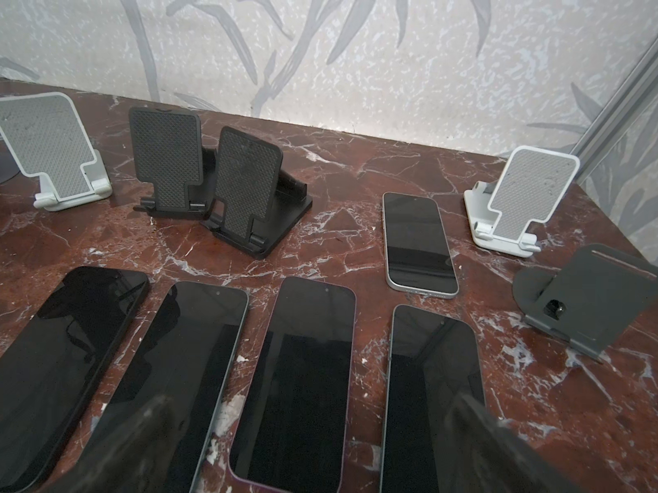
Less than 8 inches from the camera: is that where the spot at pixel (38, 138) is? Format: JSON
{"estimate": false}
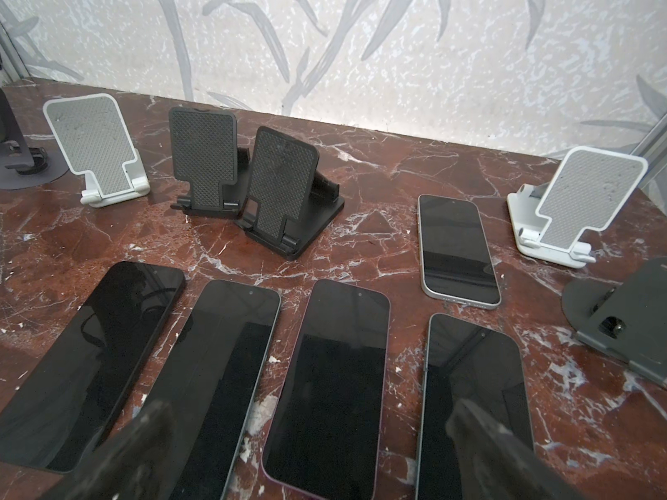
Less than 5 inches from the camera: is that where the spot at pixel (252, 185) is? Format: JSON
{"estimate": false}
